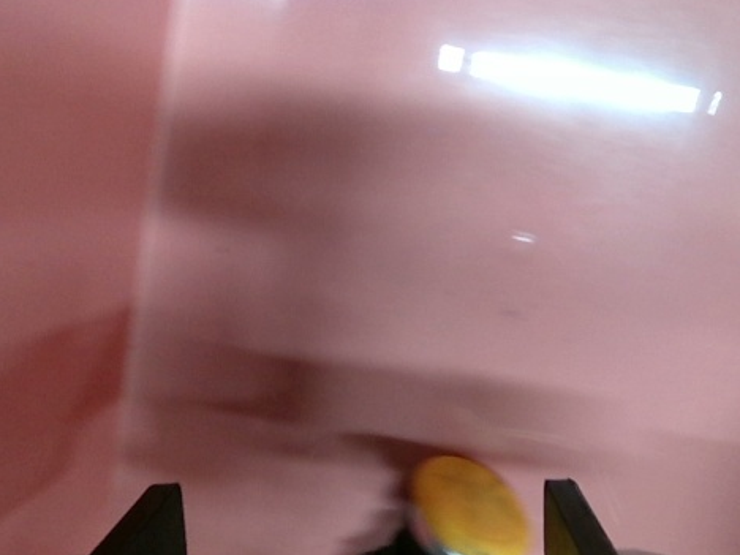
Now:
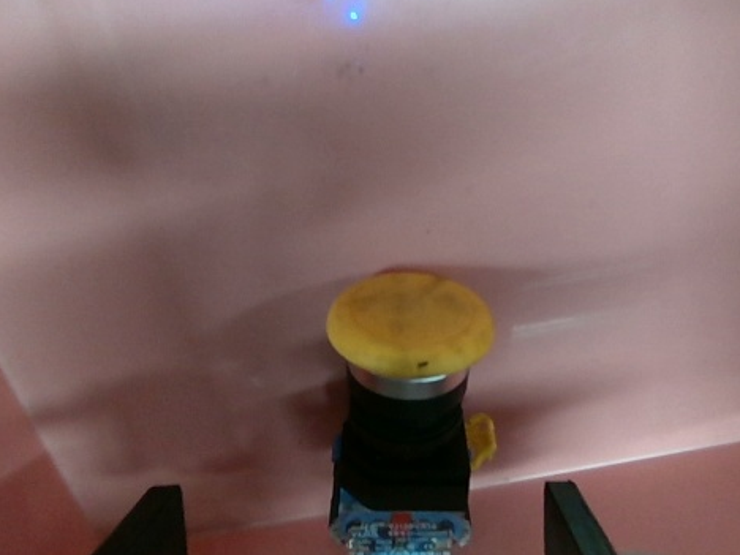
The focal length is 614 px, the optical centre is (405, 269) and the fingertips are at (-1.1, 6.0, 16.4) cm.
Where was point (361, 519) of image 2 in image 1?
out of view
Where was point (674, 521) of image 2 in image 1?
out of view
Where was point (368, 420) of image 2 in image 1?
out of view
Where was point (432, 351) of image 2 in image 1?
[485, 540]
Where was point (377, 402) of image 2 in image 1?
[417, 554]
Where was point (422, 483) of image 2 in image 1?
out of view
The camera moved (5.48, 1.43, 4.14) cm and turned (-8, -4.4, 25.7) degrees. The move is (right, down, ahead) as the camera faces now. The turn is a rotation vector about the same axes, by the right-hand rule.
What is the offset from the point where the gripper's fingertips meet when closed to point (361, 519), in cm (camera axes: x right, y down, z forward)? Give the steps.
Same point in image 1: out of view, so can't triangulate
Depth ≈ 16.8 cm
Right of the camera = (x - centre x) * depth / focal length = (361 - 405) * 16.8 / 614 = -1.2 cm
Down from the camera = (y - centre y) * depth / focal length = (519 - 269) * 16.8 / 614 = 6.8 cm
From the fingertips = (right, down, depth) - fingertips = (-1.2, 6.8, 16.8) - (-1.1, 6.0, 16.4) = (-0.1, 0.8, 0.4) cm
Between the fingers? yes
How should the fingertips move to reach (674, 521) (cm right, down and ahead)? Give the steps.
Same point in image 1: out of view, so can't triangulate
Depth ≈ 17.5 cm
Right of the camera = (x - centre x) * depth / focal length = (674 - 405) * 17.5 / 614 = 7.7 cm
Down from the camera = (y - centre y) * depth / focal length = (521 - 269) * 17.5 / 614 = 7.2 cm
From the fingertips = (right, down, depth) - fingertips = (7.7, 7.2, 17.5) - (-1.1, 6.0, 16.4) = (8.8, 1.2, 1.1) cm
Between the fingers? no
